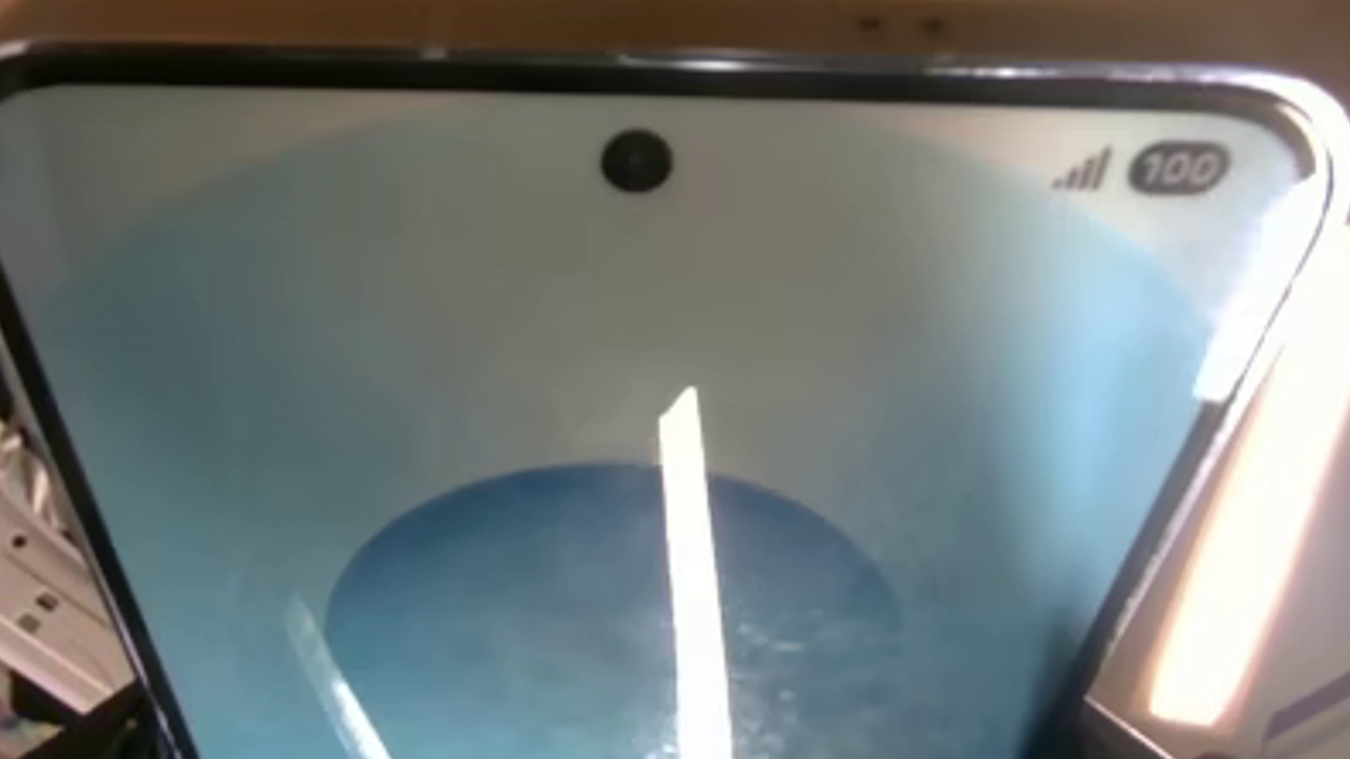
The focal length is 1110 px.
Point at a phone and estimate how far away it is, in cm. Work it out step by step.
Position in the image: (630, 381)
Endpoints: (57, 470), (1198, 488)
Apparent span = √((1198 − 57)² + (488 − 470)²) = 1141 px
Physical span ≈ 7.3 cm
Depth = focal length × physical span / apparent span = 1110 × 7.3 / 1141 = 7.1 cm
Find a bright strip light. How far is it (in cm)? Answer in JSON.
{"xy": [1293, 429], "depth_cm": 241.3}
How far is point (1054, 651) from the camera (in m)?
0.079
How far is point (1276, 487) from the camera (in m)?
2.467
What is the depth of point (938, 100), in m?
0.056
